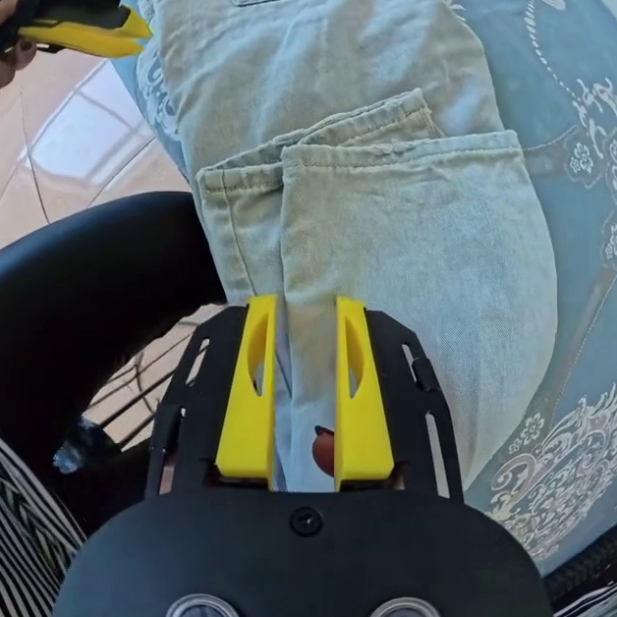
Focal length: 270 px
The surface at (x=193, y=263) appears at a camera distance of 262 mm.
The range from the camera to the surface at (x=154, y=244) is 230 mm.
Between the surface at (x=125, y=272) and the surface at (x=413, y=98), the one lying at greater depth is the surface at (x=125, y=272).
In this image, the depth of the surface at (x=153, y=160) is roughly 719 mm.
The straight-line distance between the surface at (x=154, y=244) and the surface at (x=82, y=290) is 80 mm.
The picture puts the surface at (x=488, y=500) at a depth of 271 mm.
